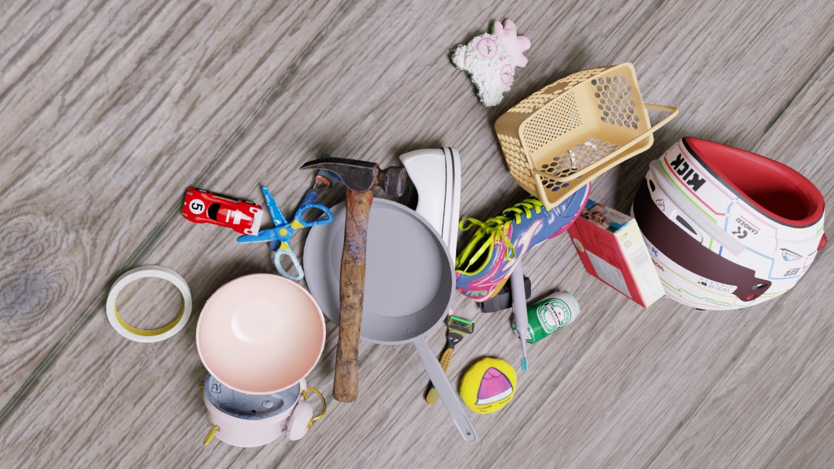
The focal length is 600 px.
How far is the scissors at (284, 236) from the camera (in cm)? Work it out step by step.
Edge pixels: (314, 192), (276, 269)
True size across the line of sight ~ 10.6 cm
Size in the image = sqrt((314 - 276)**2 + (269 - 192)**2) = 86 px
Depth = focal length * true size / size in the image = 600 * 10.6 / 86 = 74.0 cm
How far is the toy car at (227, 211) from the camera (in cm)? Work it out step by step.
Edge pixels: (183, 202), (261, 222)
True size across the line of sight ~ 9.6 cm
Size in the image = sqrt((261 - 183)**2 + (222 - 202)**2) = 81 px
Depth = focal length * true size / size in the image = 600 * 9.6 / 81 = 71.1 cm
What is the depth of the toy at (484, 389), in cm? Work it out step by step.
Edge pixels: (459, 385), (516, 385)
True size across the line of sight ~ 8.9 cm
Size in the image = 516 - 459 = 57 px
Depth = focal length * true size / size in the image = 600 * 8.9 / 57 = 93.7 cm
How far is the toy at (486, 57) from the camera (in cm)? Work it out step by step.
Edge pixels: (471, 82), (529, 39)
True size across the line of sight ~ 9.4 cm
Size in the image = sqrt((529 - 471)**2 + (82 - 39)**2) = 72 px
Depth = focal length * true size / size in the image = 600 * 9.4 / 72 = 78.3 cm
